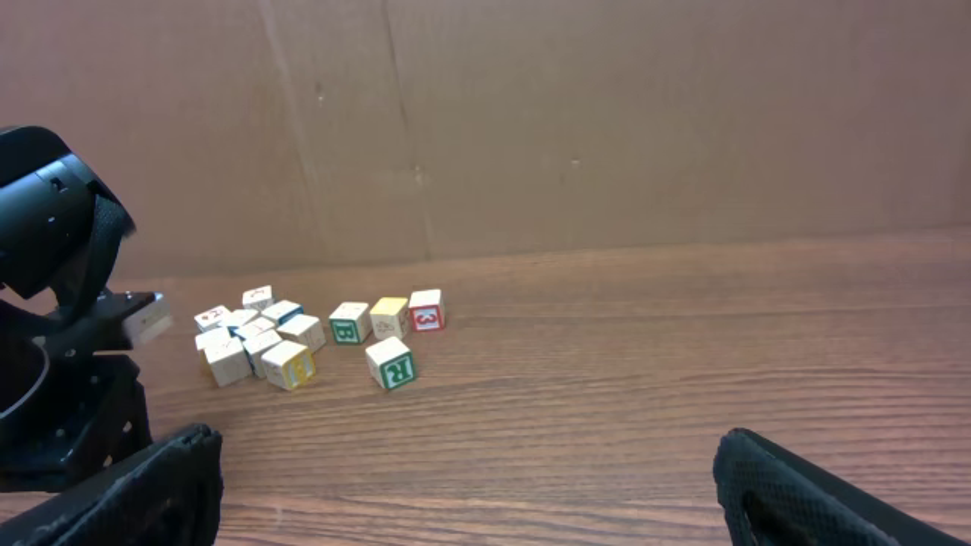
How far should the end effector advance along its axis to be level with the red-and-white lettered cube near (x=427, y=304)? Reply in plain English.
35.4 centimeters ahead.

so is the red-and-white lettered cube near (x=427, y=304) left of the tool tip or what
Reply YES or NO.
YES

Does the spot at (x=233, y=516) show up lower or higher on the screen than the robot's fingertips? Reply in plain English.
In the shot, the spot at (x=233, y=516) appears lower than the robot's fingertips.

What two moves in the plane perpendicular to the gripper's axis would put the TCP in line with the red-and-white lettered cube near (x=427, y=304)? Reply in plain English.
It's 5.5 centimeters to the left and 15.9 centimeters down in the gripper's frame.

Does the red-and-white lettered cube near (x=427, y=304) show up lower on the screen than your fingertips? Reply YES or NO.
NO.

